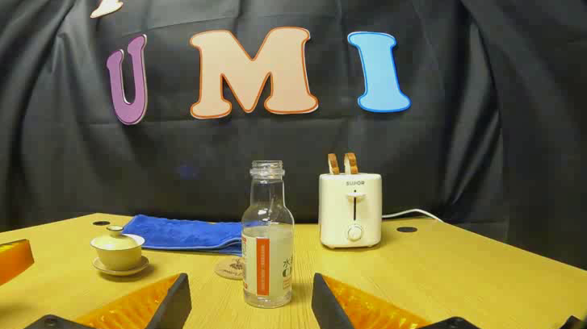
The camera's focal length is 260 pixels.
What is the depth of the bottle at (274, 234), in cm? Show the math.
Physical size ≈ 5.9 cm
Opposite edges: (241, 234), (293, 234)
Apparent size = 293 − 241 = 52 px
Depth = focal length × physical size / apparent size = 260 × 5.9 / 52 = 29.5 cm
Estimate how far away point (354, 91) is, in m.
0.69
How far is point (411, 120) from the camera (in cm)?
66.4
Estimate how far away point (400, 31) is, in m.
0.66
